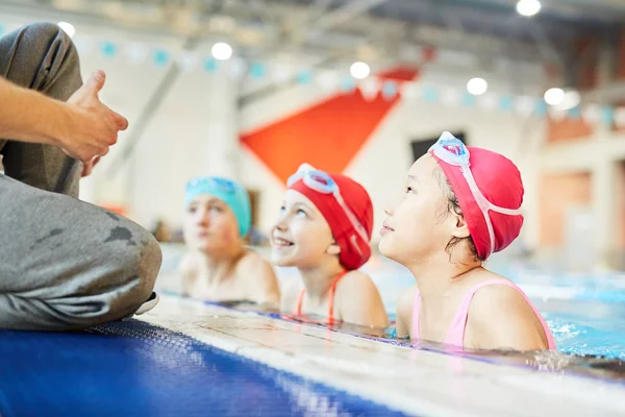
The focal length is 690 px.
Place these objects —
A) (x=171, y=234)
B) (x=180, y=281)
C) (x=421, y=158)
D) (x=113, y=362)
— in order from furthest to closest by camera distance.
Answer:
(x=171, y=234), (x=180, y=281), (x=421, y=158), (x=113, y=362)

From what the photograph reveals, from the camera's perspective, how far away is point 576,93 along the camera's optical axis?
15.9 metres

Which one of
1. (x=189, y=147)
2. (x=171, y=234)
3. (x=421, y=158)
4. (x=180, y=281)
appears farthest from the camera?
(x=189, y=147)

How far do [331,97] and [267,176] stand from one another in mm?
2389

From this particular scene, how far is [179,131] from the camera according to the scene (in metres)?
15.9

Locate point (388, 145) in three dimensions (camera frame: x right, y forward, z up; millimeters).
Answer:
(1821, 16703, 1519)

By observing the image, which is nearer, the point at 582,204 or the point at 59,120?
the point at 59,120

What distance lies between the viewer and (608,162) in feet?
50.5

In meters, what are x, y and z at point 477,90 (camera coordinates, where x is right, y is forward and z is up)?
(2.55, 10.72, 1.83)

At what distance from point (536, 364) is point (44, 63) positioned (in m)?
1.64

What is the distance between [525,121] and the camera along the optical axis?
17609 mm

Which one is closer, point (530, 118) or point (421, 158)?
point (421, 158)

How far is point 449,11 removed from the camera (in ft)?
45.6

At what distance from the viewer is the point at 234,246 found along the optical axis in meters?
4.39

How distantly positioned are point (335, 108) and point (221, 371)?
14.9 metres

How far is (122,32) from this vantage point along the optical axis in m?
12.6

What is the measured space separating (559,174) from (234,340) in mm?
16779

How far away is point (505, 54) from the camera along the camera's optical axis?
15.4 meters

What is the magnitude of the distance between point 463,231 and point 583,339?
1.30 meters

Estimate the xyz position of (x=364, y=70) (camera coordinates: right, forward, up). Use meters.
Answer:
(0.78, 10.46, 2.08)

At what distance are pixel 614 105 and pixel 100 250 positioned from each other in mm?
15457

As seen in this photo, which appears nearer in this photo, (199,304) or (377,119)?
(199,304)

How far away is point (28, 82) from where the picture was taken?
209cm
